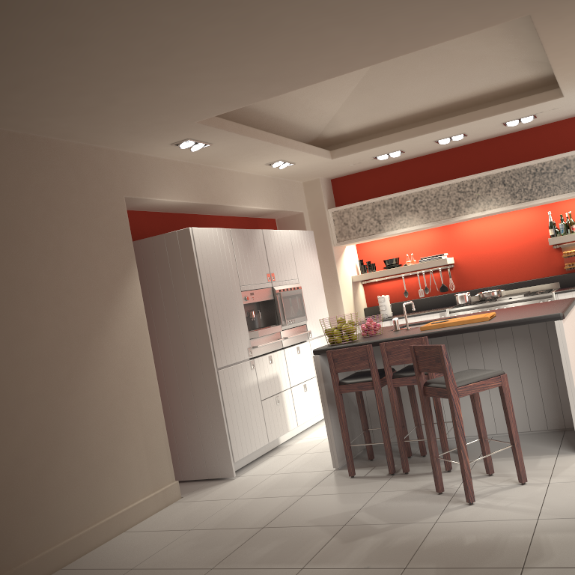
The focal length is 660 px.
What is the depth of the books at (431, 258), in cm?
889.9
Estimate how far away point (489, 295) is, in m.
8.48
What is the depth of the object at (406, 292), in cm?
920.5
